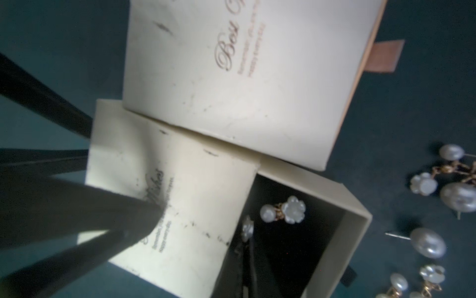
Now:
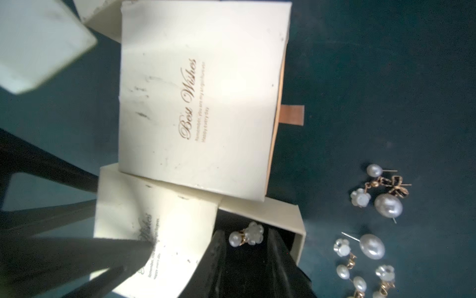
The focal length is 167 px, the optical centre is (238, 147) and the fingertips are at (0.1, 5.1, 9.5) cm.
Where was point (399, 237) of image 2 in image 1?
[457, 236]
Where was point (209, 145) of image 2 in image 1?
[258, 82]
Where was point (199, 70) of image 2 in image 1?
out of view
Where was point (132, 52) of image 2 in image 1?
out of view
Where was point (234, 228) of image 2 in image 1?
[265, 202]
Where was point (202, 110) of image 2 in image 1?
[255, 28]
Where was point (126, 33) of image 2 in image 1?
out of view
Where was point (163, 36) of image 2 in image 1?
out of view
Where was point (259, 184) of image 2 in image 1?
[324, 145]
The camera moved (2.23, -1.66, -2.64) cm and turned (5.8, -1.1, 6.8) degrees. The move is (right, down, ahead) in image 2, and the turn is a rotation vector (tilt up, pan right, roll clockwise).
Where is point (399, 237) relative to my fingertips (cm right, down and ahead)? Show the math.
Match in image 1: (457, 236)
Lens distortion: small
Corrected for the turn = (457, 236) rotated by (-5.8, 1.1, -6.8) degrees = (489, 232)
Shift in x = 489 - 399 = 90 px
Pixels from centre = 489 - 238 = 251 px
Depth = (focal length * move right - pixels from centre * move ahead) / shift = (167 * 2.23 - 251 * (-2.64)) / 90 = (372.41 - (-662.64)) / 90 = 1035.05 / 90 = 11.5 cm
Right of the camera: about 11.1 cm
Down from the camera: about 5.8 cm
From the fingertips = (right, down, depth) - fingertips = (11.1, 5.8, 11.5) - (0.1, 5.1, 9.5) = (11.0, 0.7, 2.0) cm
Is that point where the fingertips would close? no
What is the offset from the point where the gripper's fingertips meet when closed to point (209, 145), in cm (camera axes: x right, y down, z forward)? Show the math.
Match in image 1: (258, 82)
Lens distortion: small
Corrected for the turn = (258, 82) rotated by (-5.8, 1.1, -6.8) degrees = (254, 99)
Shift in y = 99 - 145 = -46 px
Pixels from centre = 99 - 147 = -48 px
Depth = (focal length * move down - pixels from centre * move ahead) / shift = (167 * (-1.66) - (-48) * (-2.64)) / (-46) = (-277.22 - 126.72) / (-46) = -403.94 / (-46) = 8.8 cm
Right of the camera = (x - centre x) * depth / focal length = (209 - 238) * 8.8 / 167 = -1.5 cm
Down from the camera = (y - centre y) * depth / focal length = (145 - 147) * 8.8 / 167 = -0.1 cm
From the fingertips = (right, down, depth) - fingertips = (-1.5, -0.1, 8.8) - (0.1, 5.1, 9.5) = (-1.6, -5.2, -0.7) cm
Is that point where the fingertips would close? no
